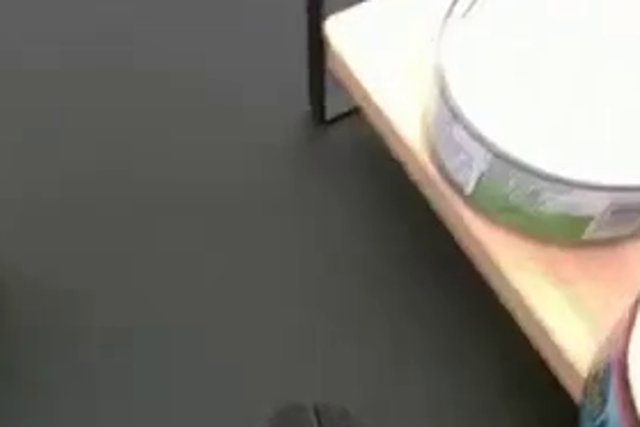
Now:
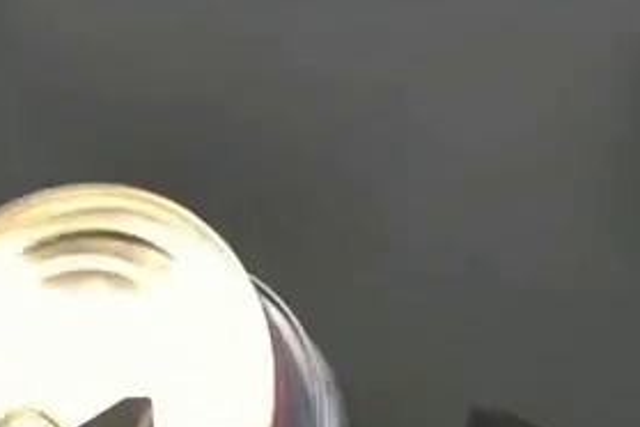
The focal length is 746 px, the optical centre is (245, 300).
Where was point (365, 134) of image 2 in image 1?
[79, 134]
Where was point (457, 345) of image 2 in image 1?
[71, 289]
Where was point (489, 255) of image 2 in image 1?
[117, 238]
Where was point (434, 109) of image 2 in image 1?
[129, 133]
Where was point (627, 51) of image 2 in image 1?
[260, 137]
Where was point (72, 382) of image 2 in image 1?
out of view
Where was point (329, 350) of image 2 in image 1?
out of view
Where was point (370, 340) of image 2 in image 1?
[18, 270]
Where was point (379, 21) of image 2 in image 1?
[123, 63]
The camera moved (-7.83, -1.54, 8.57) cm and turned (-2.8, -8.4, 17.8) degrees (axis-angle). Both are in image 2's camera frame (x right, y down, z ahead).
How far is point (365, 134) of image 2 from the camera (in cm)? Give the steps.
Same point in image 1: (79, 134)
Lens distortion: small
Without the rotation = (79, 134) rotated by (2.8, 8.4, -17.8) degrees = (141, 142)
Shift in x = 141 - 365 = -224 px
Pixels from centre = 141 - 245 = -104 px
Depth = (focal length * move right - pixels from centre * move ahead) / shift = (746 * (-7.83) - (-104) * 8.57) / (-224) = (-5841.18 - (-891.28)) / (-224) = -4949.9 / (-224) = 22.1 cm
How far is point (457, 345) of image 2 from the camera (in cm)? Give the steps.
Same point in image 1: (71, 289)
Lens distortion: small
Without the rotation = (71, 289) rotated by (2.8, 8.4, -17.8) degrees = (181, 290)
Shift in x = 181 - 457 = -276 px
Pixels from centre = 181 - 245 = -64 px
Depth = (focal length * move right - pixels from centre * move ahead) / shift = (746 * (-7.83) - (-64) * 8.57) / (-276) = (-5841.18 - (-548.48)) / (-276) = -5292.7 / (-276) = 19.2 cm
